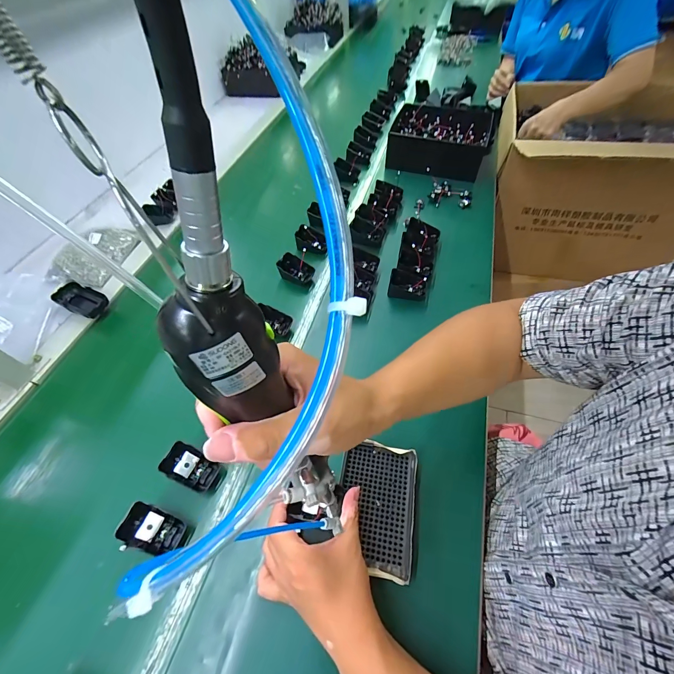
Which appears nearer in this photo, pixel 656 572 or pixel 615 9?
pixel 656 572

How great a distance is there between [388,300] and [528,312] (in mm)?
293

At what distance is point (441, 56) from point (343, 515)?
5.765 ft

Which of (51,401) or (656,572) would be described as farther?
(51,401)

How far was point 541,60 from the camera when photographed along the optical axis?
1000mm

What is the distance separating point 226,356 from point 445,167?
2.818 ft

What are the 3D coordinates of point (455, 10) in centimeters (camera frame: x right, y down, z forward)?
(57.8, -158.6, 160.4)

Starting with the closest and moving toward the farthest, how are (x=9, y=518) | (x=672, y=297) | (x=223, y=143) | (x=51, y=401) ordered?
(x=672, y=297) < (x=9, y=518) < (x=51, y=401) < (x=223, y=143)

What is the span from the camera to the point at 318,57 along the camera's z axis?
1.434 metres

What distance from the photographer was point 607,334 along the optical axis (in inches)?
10.84

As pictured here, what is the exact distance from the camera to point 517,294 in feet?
3.507

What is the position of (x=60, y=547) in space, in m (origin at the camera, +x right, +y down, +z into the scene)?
(-0.355, 0.270, 0.423)

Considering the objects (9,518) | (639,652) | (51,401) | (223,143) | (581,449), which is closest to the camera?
(639,652)

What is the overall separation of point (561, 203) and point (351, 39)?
1241 millimetres

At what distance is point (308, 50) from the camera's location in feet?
4.528

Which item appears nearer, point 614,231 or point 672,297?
point 672,297

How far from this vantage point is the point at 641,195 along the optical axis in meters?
0.791

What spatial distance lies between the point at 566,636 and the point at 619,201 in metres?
0.943

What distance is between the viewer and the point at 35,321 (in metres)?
0.613

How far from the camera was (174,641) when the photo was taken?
348 millimetres

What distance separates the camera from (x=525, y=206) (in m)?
0.877

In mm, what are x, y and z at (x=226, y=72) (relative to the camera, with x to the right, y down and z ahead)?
(-391, -930, 1162)

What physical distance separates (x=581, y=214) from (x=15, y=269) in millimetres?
1287
